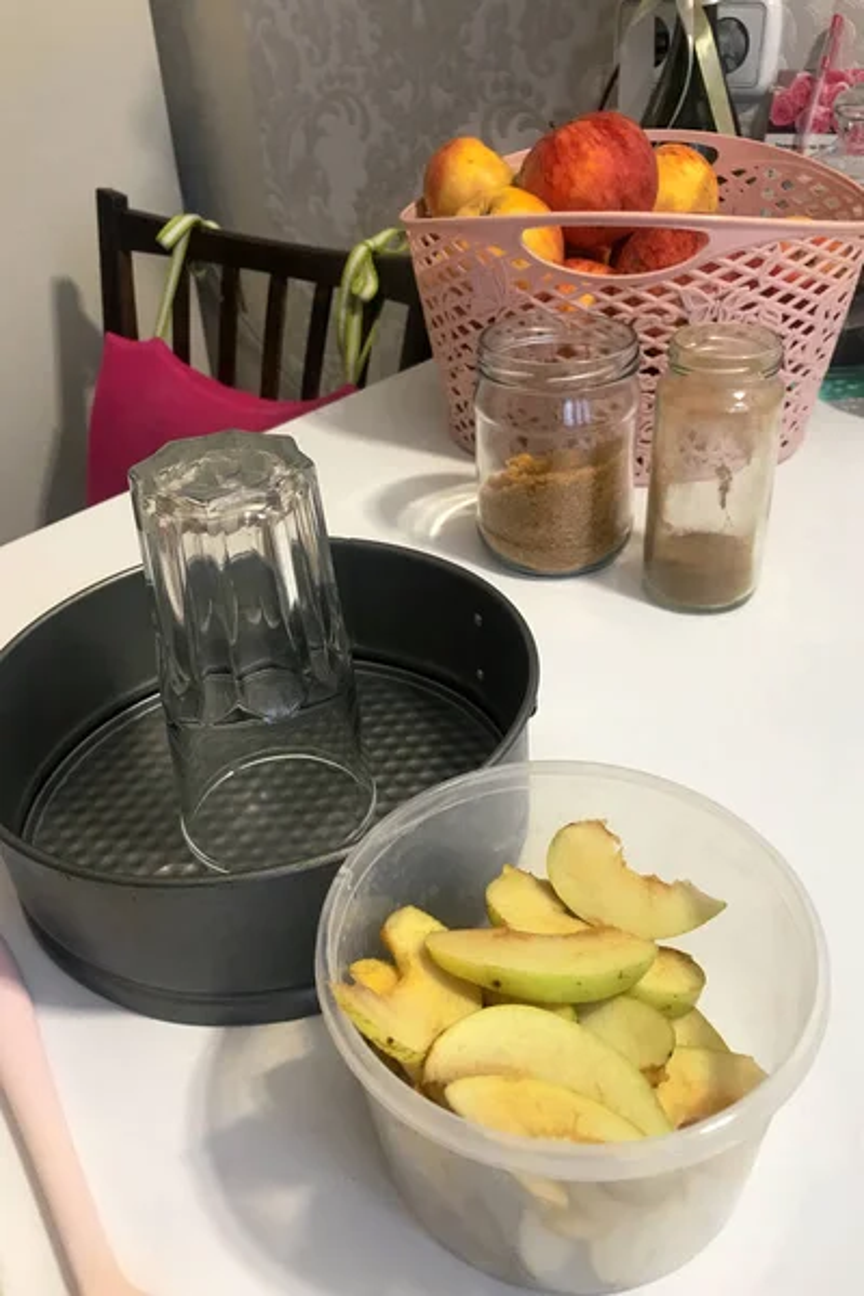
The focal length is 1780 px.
Camera distance of the sliced apple at column 543, row 1061? -> 0.536 m.
Depth difference? the glass jar of spice at column 713, row 465 vs. the fruit pile at column 554, row 1003. -> 0.236 m.
I'd like to know how much farther the spot at column 417, row 709 is than the spot at column 439, row 1050 from where the camera is. -> 0.229 m.
